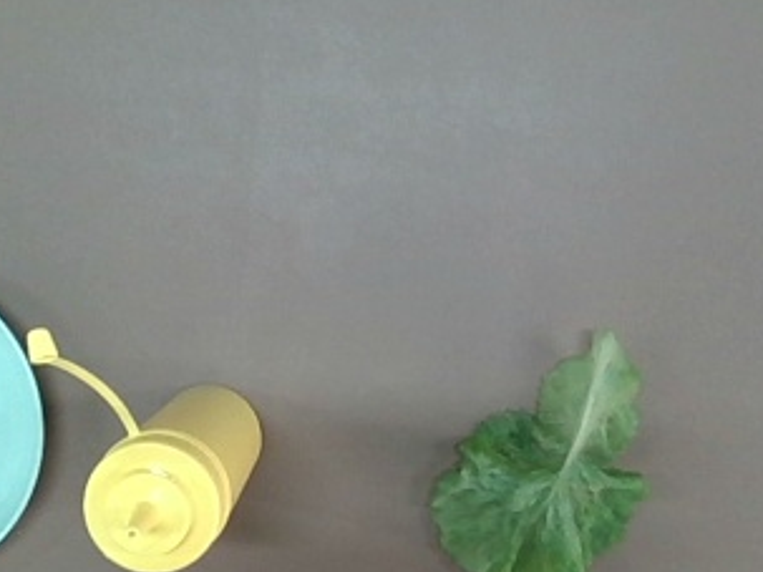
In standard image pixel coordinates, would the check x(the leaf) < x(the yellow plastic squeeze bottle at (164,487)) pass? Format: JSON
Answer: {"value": "no"}
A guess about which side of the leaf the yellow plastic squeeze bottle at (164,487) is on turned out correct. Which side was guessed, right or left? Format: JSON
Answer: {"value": "left"}
